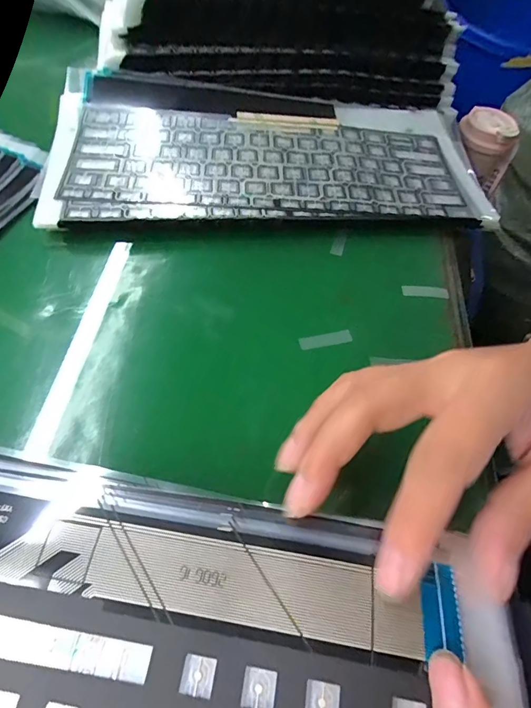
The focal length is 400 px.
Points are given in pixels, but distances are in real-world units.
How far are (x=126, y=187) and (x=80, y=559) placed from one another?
228mm

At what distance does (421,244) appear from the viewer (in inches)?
11.17

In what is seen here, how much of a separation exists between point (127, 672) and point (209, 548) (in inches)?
1.62

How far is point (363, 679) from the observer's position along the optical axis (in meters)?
0.120

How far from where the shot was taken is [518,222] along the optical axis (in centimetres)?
79.9

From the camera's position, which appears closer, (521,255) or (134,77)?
(134,77)

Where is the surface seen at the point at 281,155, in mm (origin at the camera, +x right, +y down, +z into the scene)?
(12, -152, 306)

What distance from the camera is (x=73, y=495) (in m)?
0.149

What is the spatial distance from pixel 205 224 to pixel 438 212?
17.1cm

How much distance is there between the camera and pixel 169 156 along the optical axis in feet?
0.955

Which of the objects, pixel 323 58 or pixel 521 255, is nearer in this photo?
pixel 323 58

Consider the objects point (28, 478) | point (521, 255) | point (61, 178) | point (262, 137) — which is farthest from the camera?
point (521, 255)

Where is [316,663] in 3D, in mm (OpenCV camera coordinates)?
(16, 95, 123)

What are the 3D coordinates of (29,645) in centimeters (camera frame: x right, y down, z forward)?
(-7.4, 9.1, 12.5)

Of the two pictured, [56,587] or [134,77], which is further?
[134,77]

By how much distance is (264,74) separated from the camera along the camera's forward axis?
1.114 feet

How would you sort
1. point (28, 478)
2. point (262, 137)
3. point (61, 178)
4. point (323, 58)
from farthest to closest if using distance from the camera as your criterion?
point (323, 58) > point (262, 137) > point (61, 178) > point (28, 478)

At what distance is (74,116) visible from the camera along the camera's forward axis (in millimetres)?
299

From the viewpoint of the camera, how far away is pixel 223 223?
0.870 feet

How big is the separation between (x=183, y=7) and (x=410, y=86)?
0.210 m

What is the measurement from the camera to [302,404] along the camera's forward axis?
21.7 centimetres

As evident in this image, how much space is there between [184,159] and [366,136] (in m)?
0.152
